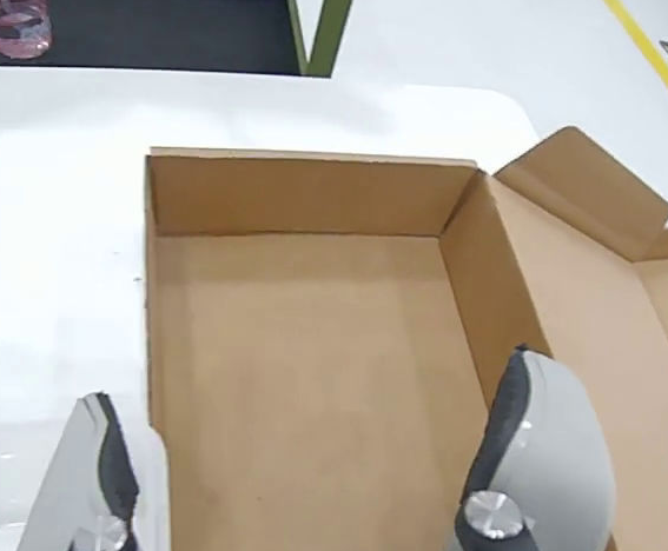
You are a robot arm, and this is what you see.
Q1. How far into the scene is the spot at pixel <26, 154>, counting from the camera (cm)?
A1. 40.8cm from the camera.

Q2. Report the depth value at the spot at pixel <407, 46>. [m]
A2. The depth is 1.769m.

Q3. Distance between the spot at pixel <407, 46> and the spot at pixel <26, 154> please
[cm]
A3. It's about 153.4cm.

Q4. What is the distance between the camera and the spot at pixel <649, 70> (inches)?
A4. That's 80.9in.

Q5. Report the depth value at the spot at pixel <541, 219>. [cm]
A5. 40.6cm from the camera.

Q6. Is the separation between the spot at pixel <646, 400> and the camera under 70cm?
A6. yes

